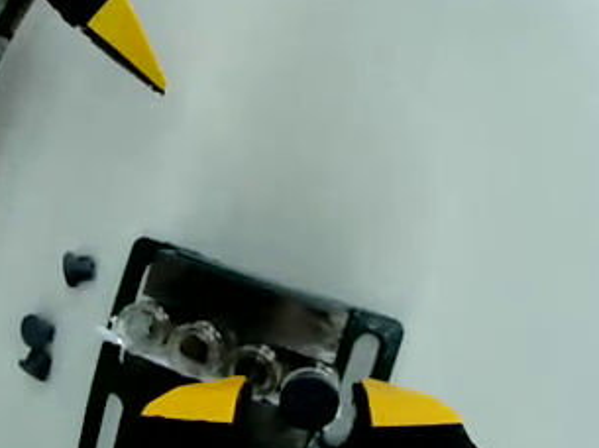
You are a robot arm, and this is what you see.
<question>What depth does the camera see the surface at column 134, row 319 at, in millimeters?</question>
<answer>152mm</answer>
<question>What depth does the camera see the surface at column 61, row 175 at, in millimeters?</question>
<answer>218mm</answer>
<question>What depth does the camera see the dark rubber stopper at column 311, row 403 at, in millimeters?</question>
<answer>127mm</answer>
